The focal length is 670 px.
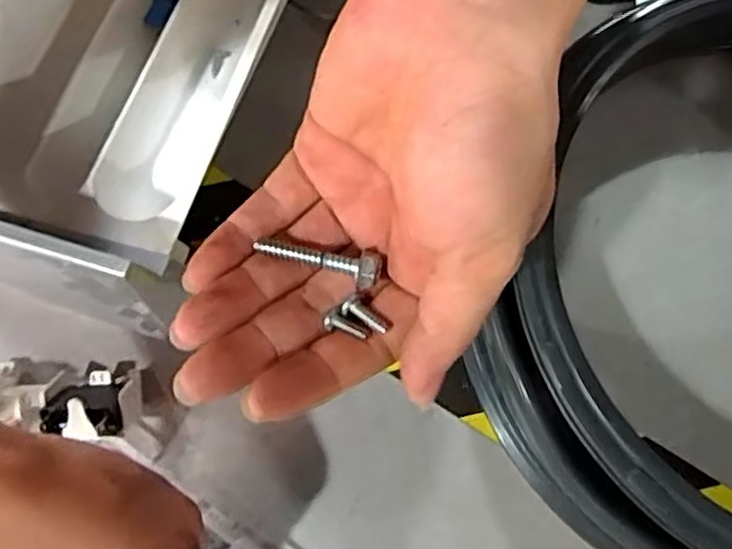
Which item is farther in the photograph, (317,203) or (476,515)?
(476,515)

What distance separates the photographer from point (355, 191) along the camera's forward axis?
0.213 m

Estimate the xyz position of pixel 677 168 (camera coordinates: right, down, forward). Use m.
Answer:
(0.212, -0.071, 0.418)

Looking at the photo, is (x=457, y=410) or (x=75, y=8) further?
(x=75, y=8)

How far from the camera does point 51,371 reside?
450 millimetres

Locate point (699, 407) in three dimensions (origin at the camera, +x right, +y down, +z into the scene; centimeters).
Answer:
(19.8, 7.9, 38.2)

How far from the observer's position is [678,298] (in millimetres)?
403

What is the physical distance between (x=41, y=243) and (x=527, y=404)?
238mm

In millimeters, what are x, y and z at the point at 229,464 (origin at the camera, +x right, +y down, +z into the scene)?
(-71, 102, 417)

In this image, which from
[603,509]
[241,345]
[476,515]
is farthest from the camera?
[476,515]

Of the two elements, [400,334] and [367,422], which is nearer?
[400,334]

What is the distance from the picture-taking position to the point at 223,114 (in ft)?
1.361

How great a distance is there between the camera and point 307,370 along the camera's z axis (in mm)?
208

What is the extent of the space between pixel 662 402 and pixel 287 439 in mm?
220

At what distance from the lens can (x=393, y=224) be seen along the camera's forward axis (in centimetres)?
21.1

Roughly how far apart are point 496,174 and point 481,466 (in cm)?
27.9

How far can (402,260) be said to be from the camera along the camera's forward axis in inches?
8.25

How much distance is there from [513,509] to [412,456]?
0.064m

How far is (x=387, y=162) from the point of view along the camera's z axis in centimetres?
20.8

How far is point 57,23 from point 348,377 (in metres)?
0.351

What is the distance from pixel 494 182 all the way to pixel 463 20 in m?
0.041

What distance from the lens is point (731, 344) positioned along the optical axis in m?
0.391

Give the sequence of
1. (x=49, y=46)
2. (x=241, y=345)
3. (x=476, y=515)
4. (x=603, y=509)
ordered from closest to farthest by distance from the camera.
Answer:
1. (x=241, y=345)
2. (x=603, y=509)
3. (x=476, y=515)
4. (x=49, y=46)
